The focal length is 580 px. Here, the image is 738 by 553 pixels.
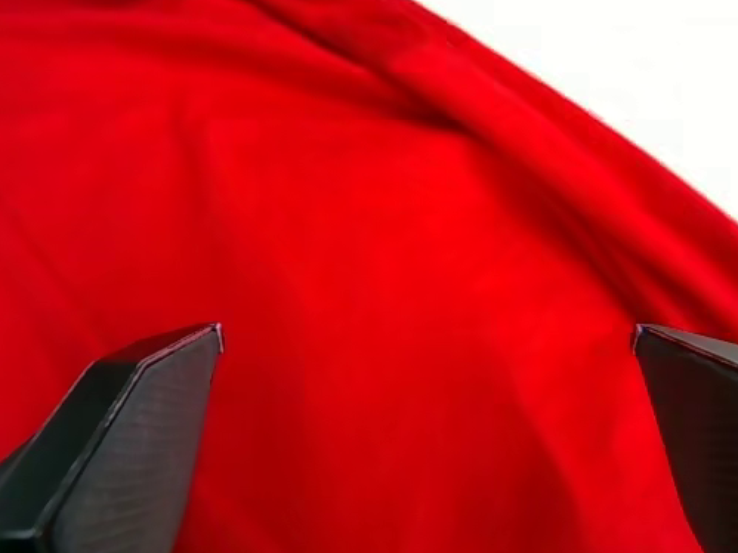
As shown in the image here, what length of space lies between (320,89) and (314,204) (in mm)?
55

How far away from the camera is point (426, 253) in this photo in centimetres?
16.6

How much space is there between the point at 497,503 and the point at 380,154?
0.380 feet

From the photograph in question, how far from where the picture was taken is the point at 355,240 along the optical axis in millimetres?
169

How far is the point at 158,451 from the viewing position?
7.6 cm

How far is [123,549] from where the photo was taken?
0.067 metres

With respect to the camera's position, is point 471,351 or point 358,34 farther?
point 358,34

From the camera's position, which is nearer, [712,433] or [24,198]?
[712,433]

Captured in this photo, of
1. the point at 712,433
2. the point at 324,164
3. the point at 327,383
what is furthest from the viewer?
the point at 324,164

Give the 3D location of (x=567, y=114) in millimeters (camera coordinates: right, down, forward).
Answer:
(68, -56, 195)

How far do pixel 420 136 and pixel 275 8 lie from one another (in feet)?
0.289

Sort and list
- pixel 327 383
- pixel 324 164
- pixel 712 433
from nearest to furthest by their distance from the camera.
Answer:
pixel 712 433 < pixel 327 383 < pixel 324 164

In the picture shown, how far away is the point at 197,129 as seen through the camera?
19.4cm

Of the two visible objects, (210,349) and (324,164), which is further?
(324,164)

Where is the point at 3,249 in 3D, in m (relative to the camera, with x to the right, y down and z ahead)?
(-0.102, -0.008, 0.166)

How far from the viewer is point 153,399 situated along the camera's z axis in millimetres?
75

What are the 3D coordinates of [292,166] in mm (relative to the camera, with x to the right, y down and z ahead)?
(-24, -35, 187)

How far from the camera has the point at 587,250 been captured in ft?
0.541

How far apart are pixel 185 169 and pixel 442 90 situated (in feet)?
0.291

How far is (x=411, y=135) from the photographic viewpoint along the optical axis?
195 mm

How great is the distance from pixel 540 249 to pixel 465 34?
102mm

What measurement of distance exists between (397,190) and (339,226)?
0.077ft

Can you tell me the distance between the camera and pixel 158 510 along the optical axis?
77mm
